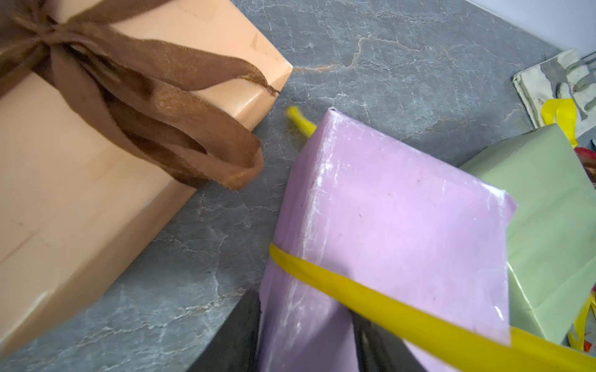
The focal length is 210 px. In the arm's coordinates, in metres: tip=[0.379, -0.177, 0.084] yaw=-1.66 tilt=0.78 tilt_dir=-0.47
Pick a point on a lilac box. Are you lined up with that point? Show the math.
Lilac box: pixel (386, 216)
Spot straight below the gripper: (300, 301)
Offset right in the picture ≈ 0.037 m
Offset up in the picture ≈ 0.035 m
Picture right, in the arm's axes = (cos(yaw), sin(yaw)) = (cos(-1.66), sin(-1.66)) = (-0.089, -0.996)
Picture up, in the arm's axes = (-sin(yaw), cos(yaw)) = (0.996, -0.089)
Move = offset right × picture right + offset up × picture up = 0.037 × (-0.089, -0.996) + 0.035 × (0.996, -0.089) = (0.032, -0.040) m
Goal = tip + move = (0.379, -0.177) + (0.032, -0.040) = (0.411, -0.217) m
Distance to move = √(0.032² + (-0.040)²) = 0.051 m
Lined up (within 0.02 m)? 0.051 ≥ 0.02, so no
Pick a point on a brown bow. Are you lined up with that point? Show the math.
Brown bow: pixel (125, 80)
Spot straight below the gripper: (300, 301)
Offset right in the picture ≈ -0.080 m
Offset up in the picture ≈ 0.088 m
Picture right, in the arm's axes = (cos(yaw), sin(yaw)) = (cos(-1.66), sin(-1.66)) = (-0.089, -0.996)
Picture up, in the arm's axes = (-sin(yaw), cos(yaw)) = (0.996, -0.089)
Move = offset right × picture right + offset up × picture up = -0.080 × (-0.089, -0.996) + 0.088 × (0.996, -0.089) = (0.095, 0.072) m
Goal = tip + move = (0.379, -0.177) + (0.095, 0.072) = (0.474, -0.105) m
Distance to move = √(0.095² + 0.072²) = 0.119 m
Lined up (within 0.02 m)? 0.119 ≥ 0.02, so no
